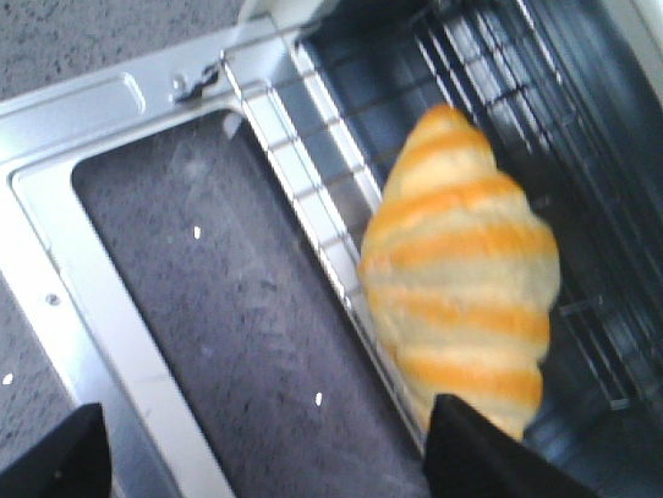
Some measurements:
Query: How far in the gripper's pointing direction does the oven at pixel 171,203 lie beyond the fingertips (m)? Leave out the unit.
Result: 0.201
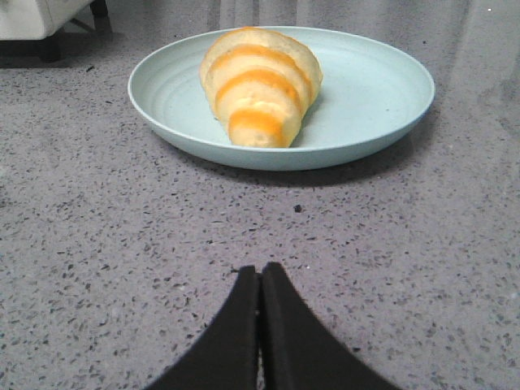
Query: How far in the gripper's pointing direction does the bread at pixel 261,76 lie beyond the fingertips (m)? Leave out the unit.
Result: 0.142
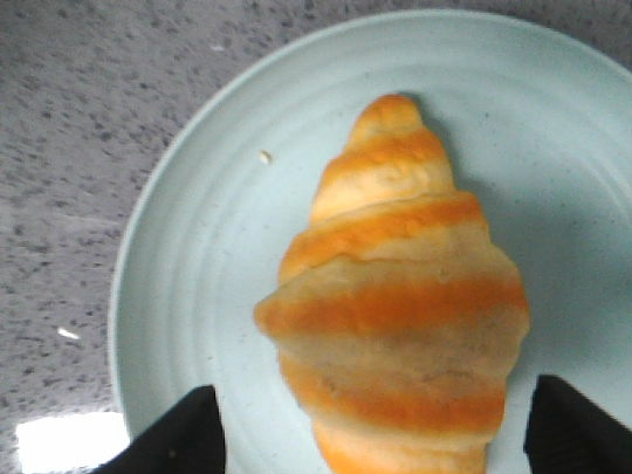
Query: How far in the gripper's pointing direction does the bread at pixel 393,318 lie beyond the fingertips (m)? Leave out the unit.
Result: 0.044
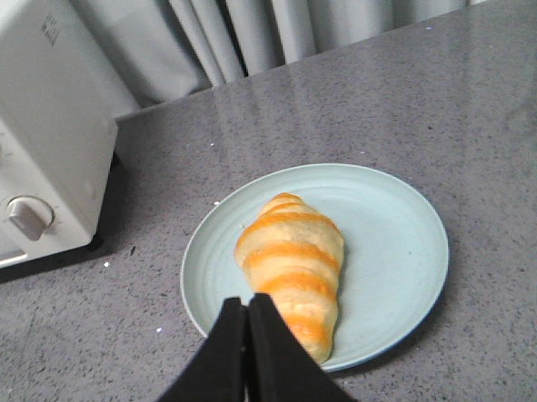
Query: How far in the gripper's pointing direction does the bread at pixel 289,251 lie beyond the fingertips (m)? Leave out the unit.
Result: 0.182
